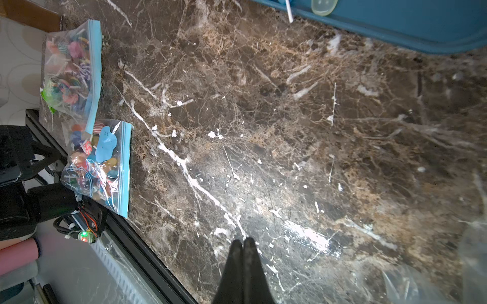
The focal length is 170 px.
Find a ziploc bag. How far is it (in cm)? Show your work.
Position in the image: (95, 174)
Opposite edges: (94, 199), (97, 119)
Apparent size = √((97 - 94)² + (199 - 119)²) = 80 px
Real size ≈ 13.5 cm
Distance = focal length × real size / apparent size = 170 × 13.5 / 80 = 28.7 cm
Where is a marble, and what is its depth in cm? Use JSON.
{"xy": [308, 134], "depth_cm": 16.1}
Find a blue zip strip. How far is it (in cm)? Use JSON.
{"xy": [93, 23], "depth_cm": 25.1}
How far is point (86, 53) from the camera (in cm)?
26.9
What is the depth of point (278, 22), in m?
0.163
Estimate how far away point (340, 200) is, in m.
0.155
